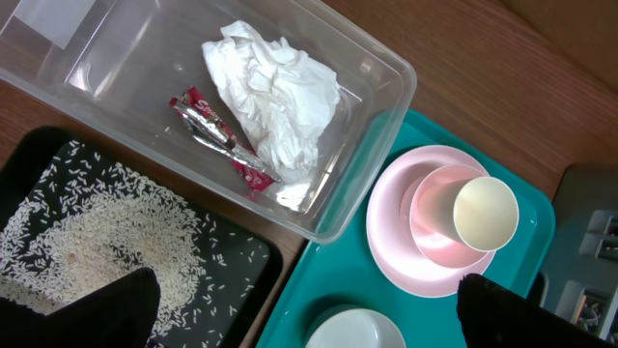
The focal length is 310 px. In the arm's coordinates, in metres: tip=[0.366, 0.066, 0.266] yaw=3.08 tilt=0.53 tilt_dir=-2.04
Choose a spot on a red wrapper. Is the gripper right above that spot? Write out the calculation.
Red wrapper: at (258, 180)
Spot straight below the gripper: (263, 219)
Error right in the image ≈ 0.001 m
Error up in the image ≈ 0.034 m
Image right, in the arm's axes = (cos(yaw), sin(yaw)) = (cos(3.08), sin(3.08)) = (-0.998, 0.062)
Image up, in the arm's axes = (-sin(yaw), cos(yaw)) = (-0.062, -0.998)
Move = error right · image right + error up · image up = 0.001 · (-0.998, 0.062) + 0.034 · (-0.062, -0.998) = (-0.003, -0.034) m
Goal = tip + move = (0.366, 0.066) + (-0.003, -0.034) = (0.363, 0.032) m
Distance to move = √((-0.003)² + (-0.034)²) = 0.034 m
Lined up (within 0.02 m)? 0.034 ≥ 0.02, so no
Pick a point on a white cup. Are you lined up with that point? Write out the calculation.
White cup: at (468, 211)
Spot straight below the gripper: (263, 219)
Error right in the image ≈ 0.214 m
Error up in the image ≈ 0.004 m
Image right, in the arm's axes = (cos(yaw), sin(yaw)) = (cos(3.08), sin(3.08)) = (-0.998, 0.062)
Image up, in the arm's axes = (-sin(yaw), cos(yaw)) = (-0.062, -0.998)
Move = error right · image right + error up · image up = 0.214 · (-0.998, 0.062) + 0.004 · (-0.062, -0.998) = (-0.214, 0.009) m
Goal = tip + move = (0.366, 0.066) + (-0.214, 0.009) = (0.152, 0.075) m
Distance to move = √((-0.214)² + 0.009²) = 0.214 m
Lined up (within 0.02 m)? 0.214 ≥ 0.02, so no
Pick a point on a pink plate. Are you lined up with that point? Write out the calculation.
Pink plate: at (426, 279)
Spot straight below the gripper: (263, 219)
Error right in the image ≈ 0.212 m
Error up in the image ≈ -0.089 m
Image right, in the arm's axes = (cos(yaw), sin(yaw)) = (cos(3.08), sin(3.08)) = (-0.998, 0.062)
Image up, in the arm's axes = (-sin(yaw), cos(yaw)) = (-0.062, -0.998)
Move = error right · image right + error up · image up = 0.212 · (-0.998, 0.062) + (-0.089) · (-0.062, -0.998) = (-0.206, 0.102) m
Goal = tip + move = (0.366, 0.066) + (-0.206, 0.102) = (0.160, 0.168) m
Distance to move = √((-0.206)² + 0.102²) = 0.230 m
Lined up (within 0.02 m)? 0.230 ≥ 0.02, so no
